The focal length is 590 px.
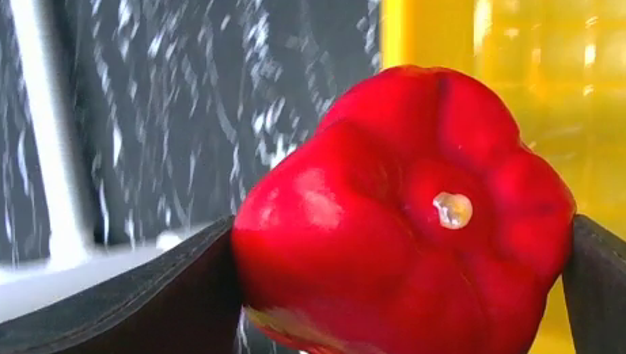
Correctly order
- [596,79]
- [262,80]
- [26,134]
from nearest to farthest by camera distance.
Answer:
1. [596,79]
2. [262,80]
3. [26,134]

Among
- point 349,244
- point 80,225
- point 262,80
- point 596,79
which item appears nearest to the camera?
point 349,244

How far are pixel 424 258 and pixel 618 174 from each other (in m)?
0.164

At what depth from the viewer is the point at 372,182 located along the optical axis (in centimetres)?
11.3

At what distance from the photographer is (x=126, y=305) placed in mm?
94

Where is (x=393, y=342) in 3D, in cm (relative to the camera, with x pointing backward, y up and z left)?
(-11.2, -3.1, -1.5)

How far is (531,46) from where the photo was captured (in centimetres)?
25.3

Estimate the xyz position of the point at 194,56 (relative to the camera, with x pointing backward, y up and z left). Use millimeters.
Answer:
(-422, 84, 80)

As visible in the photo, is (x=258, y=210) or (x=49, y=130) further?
(x=49, y=130)

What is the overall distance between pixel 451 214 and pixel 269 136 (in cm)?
27.6

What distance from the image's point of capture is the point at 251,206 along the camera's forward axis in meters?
0.121

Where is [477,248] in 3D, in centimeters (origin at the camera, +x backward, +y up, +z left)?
(-11.8, -1.5, -3.4)

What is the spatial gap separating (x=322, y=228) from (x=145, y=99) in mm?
388

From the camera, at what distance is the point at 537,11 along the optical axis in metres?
0.249

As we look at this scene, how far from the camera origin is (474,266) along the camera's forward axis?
11.6cm

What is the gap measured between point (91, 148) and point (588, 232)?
0.483 meters

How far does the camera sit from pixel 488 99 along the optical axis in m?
0.128

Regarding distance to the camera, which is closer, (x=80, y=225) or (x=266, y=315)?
(x=266, y=315)

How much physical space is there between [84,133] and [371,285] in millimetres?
477

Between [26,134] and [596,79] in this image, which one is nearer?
[596,79]

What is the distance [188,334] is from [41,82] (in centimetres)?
50.1

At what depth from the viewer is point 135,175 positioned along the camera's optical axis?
495 millimetres

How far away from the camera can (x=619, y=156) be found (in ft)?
0.767
